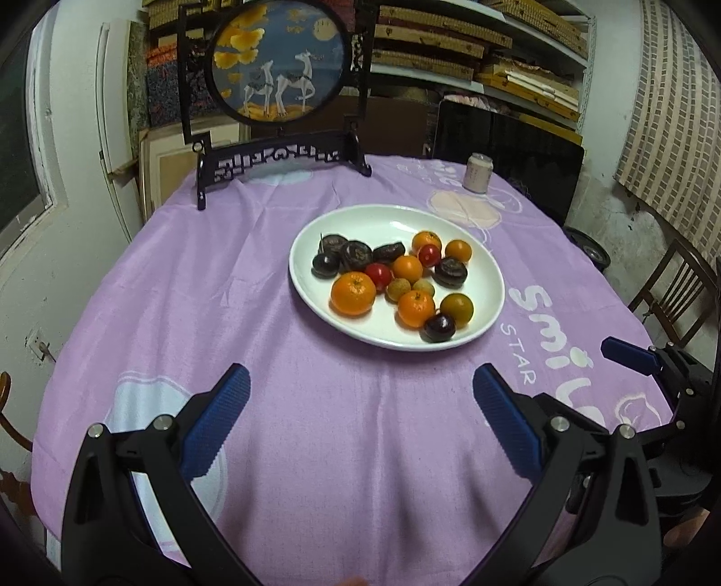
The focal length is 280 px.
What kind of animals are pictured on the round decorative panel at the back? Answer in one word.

Deer

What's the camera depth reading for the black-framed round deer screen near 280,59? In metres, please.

0.384 m

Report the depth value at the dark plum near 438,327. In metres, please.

0.249 m

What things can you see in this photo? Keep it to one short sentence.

I can see a plate of mixed fruit, a can, a decorative round screen on a stand, a cloth-covered table, shelves, a curtain and a wooden chair.

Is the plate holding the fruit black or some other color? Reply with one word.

White

